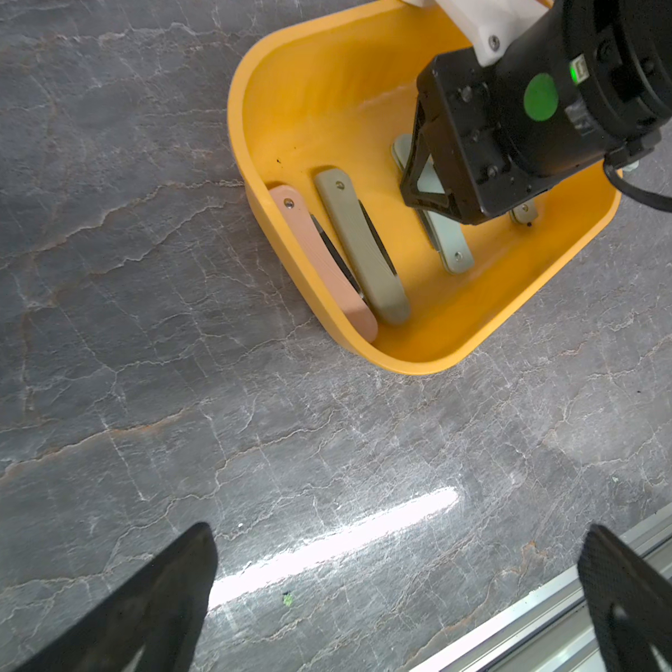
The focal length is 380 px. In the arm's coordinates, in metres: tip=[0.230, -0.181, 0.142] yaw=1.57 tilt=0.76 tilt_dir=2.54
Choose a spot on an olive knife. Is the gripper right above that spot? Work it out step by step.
Olive knife: at (363, 249)
Spot straight below the gripper: (279, 457)
Error right in the picture ≈ 0.043 m
Error up in the picture ≈ 0.116 m
Picture right, in the arm's axes = (cos(yaw), sin(yaw)) = (cos(1.57), sin(1.57)) = (0.001, 1.000)
Picture up, in the arm's axes = (-sin(yaw), cos(yaw)) = (-1.000, 0.001)
Move = error right × picture right + error up × picture up = 0.043 × (0.001, 1.000) + 0.116 × (-1.000, 0.001) = (-0.116, 0.043) m
Target = tip + move = (0.230, -0.181) + (-0.116, 0.043) = (0.114, -0.138) m
Length of the move = √((-0.116)² + 0.043²) = 0.124 m
Lined up (within 0.02 m)? 0.124 ≥ 0.02, so no
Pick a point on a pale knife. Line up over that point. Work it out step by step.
Pale knife: at (452, 245)
Spot straight below the gripper: (279, 457)
Error right in the picture ≈ 0.113 m
Error up in the picture ≈ 0.131 m
Picture right, in the arm's axes = (cos(yaw), sin(yaw)) = (cos(1.57), sin(1.57)) = (0.001, 1.000)
Picture up, in the arm's axes = (-sin(yaw), cos(yaw)) = (-1.000, 0.001)
Move = error right × picture right + error up × picture up = 0.113 × (0.001, 1.000) + 0.131 × (-1.000, 0.001) = (-0.131, 0.113) m
Target = tip + move = (0.230, -0.181) + (-0.131, 0.113) = (0.099, -0.068) m
Length of the move = √((-0.131)² + 0.113²) = 0.173 m
Lined up before the move (within 0.02 m)? 0.173 ≥ 0.02, so no
